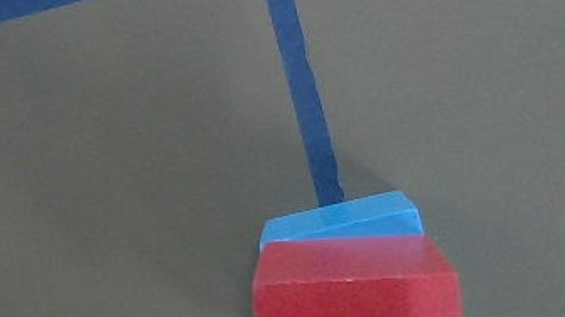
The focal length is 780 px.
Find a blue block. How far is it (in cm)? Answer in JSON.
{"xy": [376, 216], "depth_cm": 24.0}
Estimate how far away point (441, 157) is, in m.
0.284
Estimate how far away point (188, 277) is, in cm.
28.3
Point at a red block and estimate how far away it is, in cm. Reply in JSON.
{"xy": [339, 280], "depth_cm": 19.2}
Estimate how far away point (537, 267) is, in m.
0.282
